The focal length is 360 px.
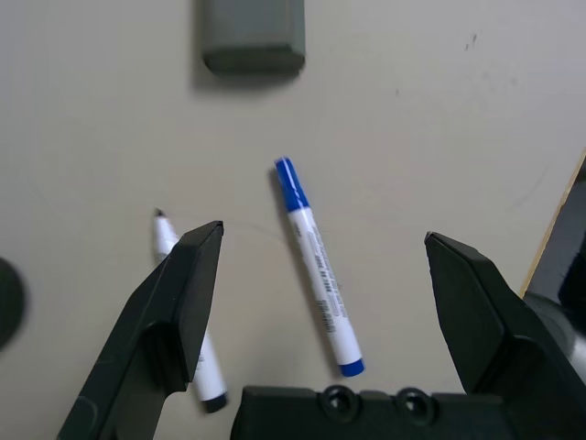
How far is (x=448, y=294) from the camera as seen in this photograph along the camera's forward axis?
0.11 metres

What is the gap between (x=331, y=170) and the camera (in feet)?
0.76

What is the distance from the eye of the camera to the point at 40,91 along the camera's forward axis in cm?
22.7

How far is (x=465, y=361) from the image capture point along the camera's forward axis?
91 mm

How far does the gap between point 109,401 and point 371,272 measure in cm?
18.3

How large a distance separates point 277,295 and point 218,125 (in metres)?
0.11

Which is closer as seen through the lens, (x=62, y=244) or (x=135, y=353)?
(x=135, y=353)

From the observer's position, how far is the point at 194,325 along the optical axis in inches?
3.70

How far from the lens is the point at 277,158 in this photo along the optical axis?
23.0cm

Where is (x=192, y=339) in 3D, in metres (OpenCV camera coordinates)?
(-0.026, 0.030, 0.092)

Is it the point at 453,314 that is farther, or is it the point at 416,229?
the point at 416,229

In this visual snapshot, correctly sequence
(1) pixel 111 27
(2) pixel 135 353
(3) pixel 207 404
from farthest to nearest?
(1) pixel 111 27, (3) pixel 207 404, (2) pixel 135 353

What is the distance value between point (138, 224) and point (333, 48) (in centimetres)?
16.9

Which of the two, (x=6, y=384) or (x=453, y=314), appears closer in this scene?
(x=453, y=314)

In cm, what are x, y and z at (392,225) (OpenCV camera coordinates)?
(6.3, 0.2, 22.9)

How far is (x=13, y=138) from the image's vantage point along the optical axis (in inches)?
8.82

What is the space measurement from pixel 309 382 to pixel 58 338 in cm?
15.5

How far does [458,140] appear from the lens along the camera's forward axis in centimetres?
23.4

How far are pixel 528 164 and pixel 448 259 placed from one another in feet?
0.57

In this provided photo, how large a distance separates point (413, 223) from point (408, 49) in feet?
0.38

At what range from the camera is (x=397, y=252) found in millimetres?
228

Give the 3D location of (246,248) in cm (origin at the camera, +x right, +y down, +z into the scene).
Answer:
(-2.9, 1.6, 22.5)

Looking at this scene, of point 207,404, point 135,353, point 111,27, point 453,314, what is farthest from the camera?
point 111,27
